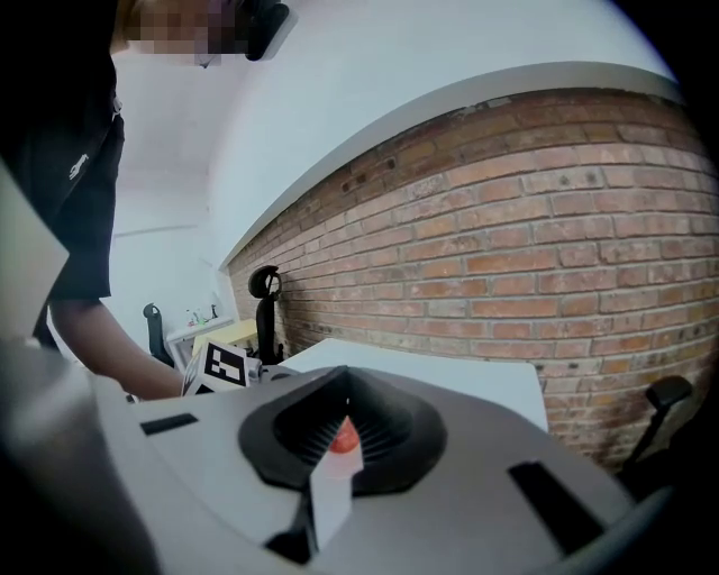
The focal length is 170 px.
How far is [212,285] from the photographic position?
1849mm

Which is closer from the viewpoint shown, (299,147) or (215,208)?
(299,147)

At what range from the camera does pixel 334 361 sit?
1.918 ft

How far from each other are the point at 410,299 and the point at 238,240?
119.3 centimetres

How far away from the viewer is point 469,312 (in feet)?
1.336

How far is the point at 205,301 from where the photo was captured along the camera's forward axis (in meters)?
1.747

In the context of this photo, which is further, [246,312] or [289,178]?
[246,312]

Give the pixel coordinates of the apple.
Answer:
(346, 437)

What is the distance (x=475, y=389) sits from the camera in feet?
1.027

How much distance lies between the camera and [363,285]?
0.616 m

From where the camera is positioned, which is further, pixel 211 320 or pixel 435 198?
pixel 211 320

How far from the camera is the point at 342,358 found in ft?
1.948

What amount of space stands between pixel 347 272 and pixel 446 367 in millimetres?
465

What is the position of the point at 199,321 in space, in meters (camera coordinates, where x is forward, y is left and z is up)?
(1.562, 1.844, -0.422)

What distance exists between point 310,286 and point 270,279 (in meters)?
0.241

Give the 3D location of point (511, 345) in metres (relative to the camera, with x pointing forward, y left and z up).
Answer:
(0.342, -0.406, -0.156)

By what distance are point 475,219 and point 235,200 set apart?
1.403 m

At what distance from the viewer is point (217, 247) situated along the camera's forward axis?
1.620 meters
